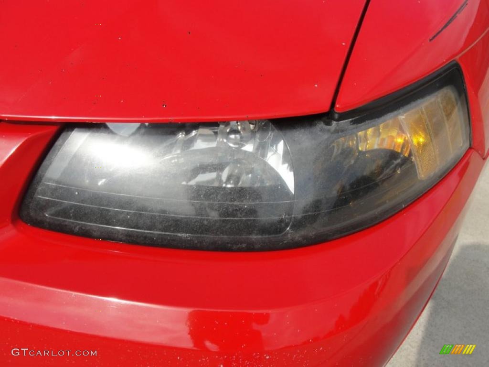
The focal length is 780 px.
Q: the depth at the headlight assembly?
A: That's 85.6 cm.
